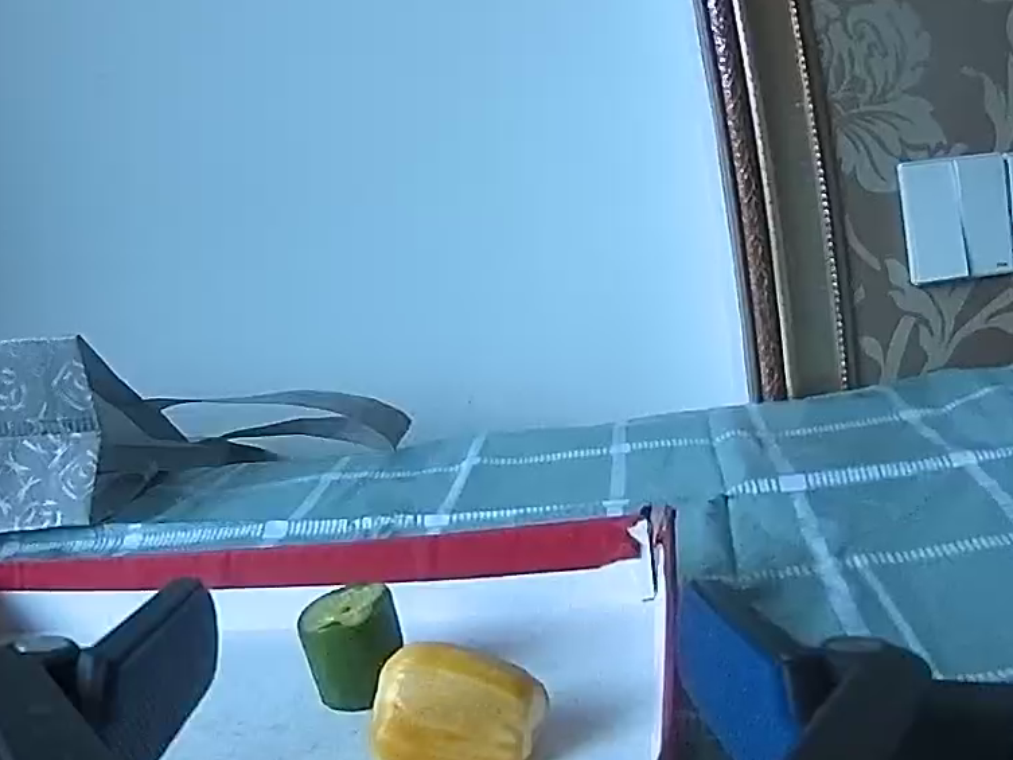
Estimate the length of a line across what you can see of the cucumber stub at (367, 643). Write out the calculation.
Real size ≈ 3.3 cm
Opposite edges: (307, 663), (402, 633)
Size in pixels = √((402 − 307)² + (663 − 633)²) = 100 px
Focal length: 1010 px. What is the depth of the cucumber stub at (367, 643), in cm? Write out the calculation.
Distance = focal length × real size ÷ size in pixels = 1010 × 3.3 ÷ 100 = 33.3 cm
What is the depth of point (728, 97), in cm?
67.0
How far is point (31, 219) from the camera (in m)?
0.870
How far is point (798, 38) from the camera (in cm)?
66.1
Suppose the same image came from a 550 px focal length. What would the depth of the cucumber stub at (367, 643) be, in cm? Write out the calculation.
Distance = focal length × real size ÷ size in pixels = 550 × 3.3 ÷ 100 = 18.1 cm
